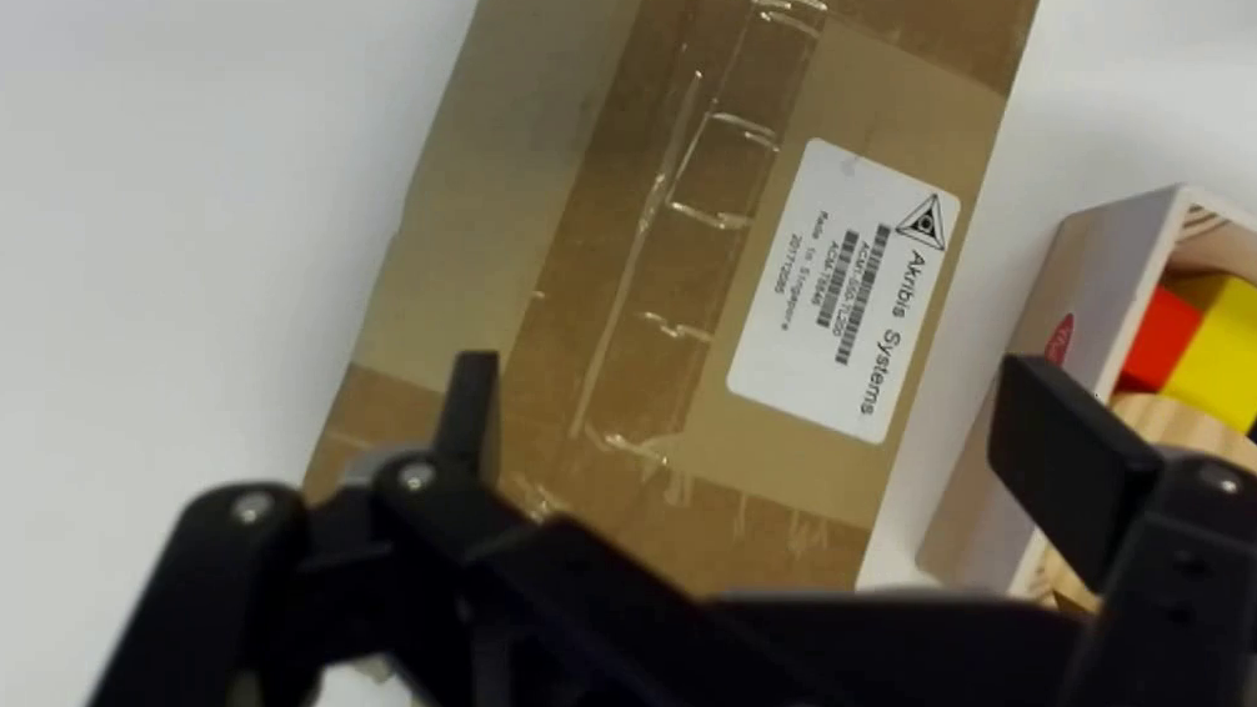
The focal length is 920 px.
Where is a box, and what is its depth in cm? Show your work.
Location: (722, 108)
Opposite edges: (445, 94), (954, 254)
Size in the image = sqrt((954 - 445)^2 + (254 - 94)^2) = 534 px
True size ≈ 15.8 cm
Distance = focal length * true size / size in the image = 920 * 15.8 / 534 = 27.2 cm
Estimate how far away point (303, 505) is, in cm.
10.9
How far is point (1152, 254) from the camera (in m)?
0.26
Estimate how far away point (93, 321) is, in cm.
31.4
